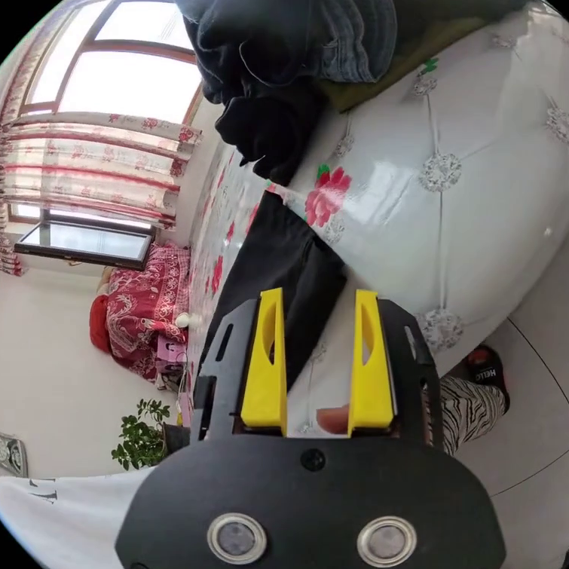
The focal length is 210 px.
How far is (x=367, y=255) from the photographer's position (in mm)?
192

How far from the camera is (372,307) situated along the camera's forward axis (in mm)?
96

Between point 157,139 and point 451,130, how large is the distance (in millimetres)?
2303

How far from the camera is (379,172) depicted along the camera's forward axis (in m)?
0.190

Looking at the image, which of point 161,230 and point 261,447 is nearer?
point 261,447

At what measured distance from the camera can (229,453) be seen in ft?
0.146

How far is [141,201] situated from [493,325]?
2582 mm

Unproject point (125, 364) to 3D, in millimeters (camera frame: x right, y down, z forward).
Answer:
(-1440, 676, 1530)

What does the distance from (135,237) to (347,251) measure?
8.163ft

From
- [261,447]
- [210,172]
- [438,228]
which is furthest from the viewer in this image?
[210,172]

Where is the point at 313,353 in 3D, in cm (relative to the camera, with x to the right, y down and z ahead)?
(3.4, 8.1, 24.1)

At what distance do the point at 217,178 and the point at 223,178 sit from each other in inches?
13.30

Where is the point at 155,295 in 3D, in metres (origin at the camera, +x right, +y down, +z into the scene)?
(-1.055, 0.079, 1.572)

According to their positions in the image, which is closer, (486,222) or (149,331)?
(486,222)

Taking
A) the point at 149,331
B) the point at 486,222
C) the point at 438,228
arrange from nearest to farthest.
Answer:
1. the point at 486,222
2. the point at 438,228
3. the point at 149,331

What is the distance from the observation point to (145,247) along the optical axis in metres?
1.883

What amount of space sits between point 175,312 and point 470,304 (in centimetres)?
172.4

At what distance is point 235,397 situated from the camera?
6.5 centimetres

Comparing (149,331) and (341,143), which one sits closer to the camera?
(341,143)

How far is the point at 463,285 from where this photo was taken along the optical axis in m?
0.111

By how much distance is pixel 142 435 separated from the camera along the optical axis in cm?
88.1

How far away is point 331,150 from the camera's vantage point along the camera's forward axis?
272 millimetres

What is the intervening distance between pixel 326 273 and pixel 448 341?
131mm
